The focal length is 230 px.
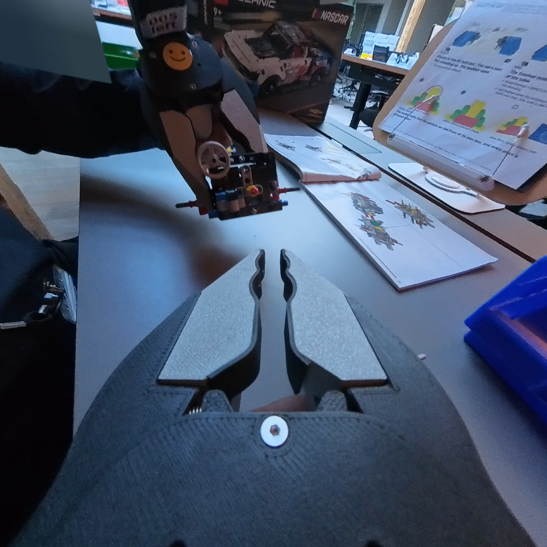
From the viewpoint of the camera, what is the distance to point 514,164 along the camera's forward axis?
0.36 metres

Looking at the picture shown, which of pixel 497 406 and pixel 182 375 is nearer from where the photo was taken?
pixel 182 375

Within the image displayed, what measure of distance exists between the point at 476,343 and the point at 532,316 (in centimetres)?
12.2

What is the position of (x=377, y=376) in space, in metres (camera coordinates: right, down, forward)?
(0.030, 0.029, 0.065)

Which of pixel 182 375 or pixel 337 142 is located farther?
pixel 337 142

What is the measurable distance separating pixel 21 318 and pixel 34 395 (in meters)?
0.07

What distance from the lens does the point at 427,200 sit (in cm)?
46.7

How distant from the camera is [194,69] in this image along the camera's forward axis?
0.21m

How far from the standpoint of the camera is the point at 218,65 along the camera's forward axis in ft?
0.72

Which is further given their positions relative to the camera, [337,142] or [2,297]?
[337,142]

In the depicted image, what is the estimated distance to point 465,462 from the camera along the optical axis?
1.91 inches

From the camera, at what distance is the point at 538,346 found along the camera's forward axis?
0.576 feet

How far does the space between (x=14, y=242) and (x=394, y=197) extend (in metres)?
0.54

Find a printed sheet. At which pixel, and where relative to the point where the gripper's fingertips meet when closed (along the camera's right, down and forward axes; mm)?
(473,103), offset (350, -282, 248)

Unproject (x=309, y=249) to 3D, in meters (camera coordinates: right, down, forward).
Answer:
(0.047, -0.031, 0.298)

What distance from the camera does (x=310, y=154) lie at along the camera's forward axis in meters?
0.53

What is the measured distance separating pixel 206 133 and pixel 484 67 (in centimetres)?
50.1

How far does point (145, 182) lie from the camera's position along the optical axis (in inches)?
13.79
